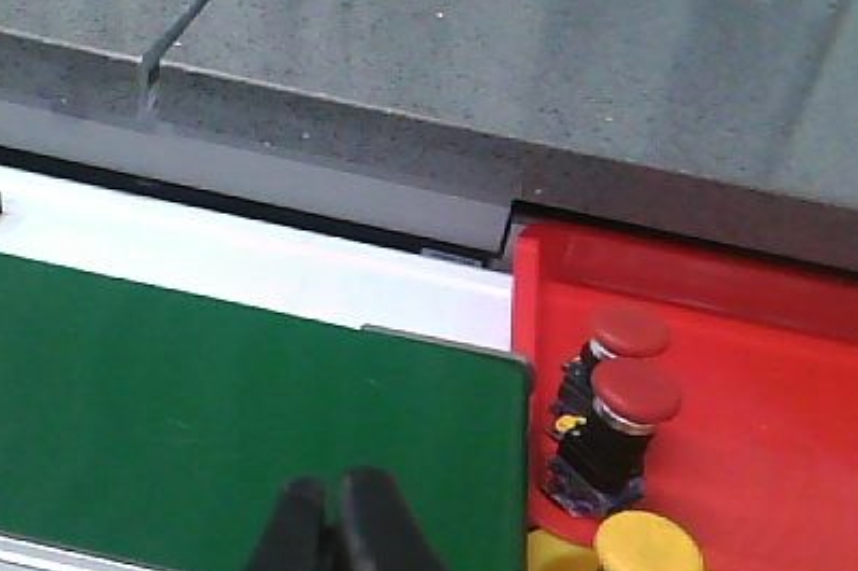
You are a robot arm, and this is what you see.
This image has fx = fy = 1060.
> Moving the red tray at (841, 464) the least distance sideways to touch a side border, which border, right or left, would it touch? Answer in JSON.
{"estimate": "right"}
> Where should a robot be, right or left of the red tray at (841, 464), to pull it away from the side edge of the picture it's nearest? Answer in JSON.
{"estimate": "left"}
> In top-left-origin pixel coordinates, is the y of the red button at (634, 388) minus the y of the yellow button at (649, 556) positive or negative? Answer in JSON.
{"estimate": "negative"}
